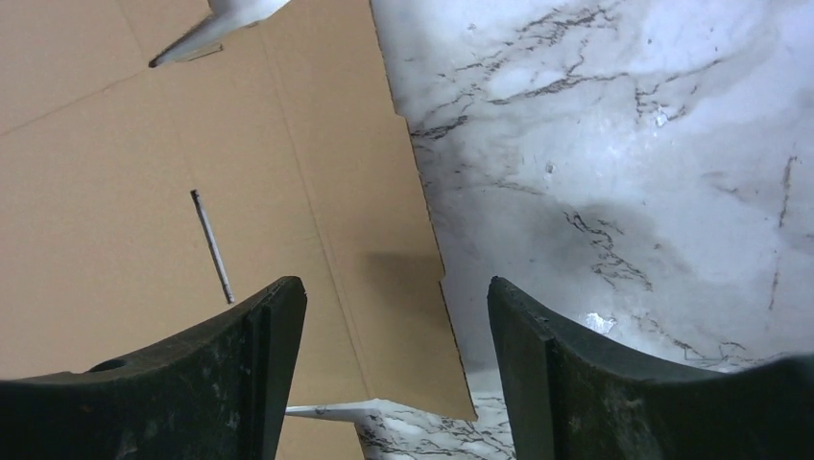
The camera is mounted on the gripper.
In this frame, does nudging the cardboard at (x=258, y=125) right put more distance between it and the gripper? Return a boolean.
False
Which way, up or down in the image, would the slit at (x=196, y=195) have to slide to end up at the cardboard at (x=258, y=125)?
up
which direction does the slit at (x=196, y=195) have to move sideways to be centered in the pic?
right
Would 30 mm of travel straight ahead put the fingertips further forward than the slit at (x=196, y=195)? Return a boolean.
False
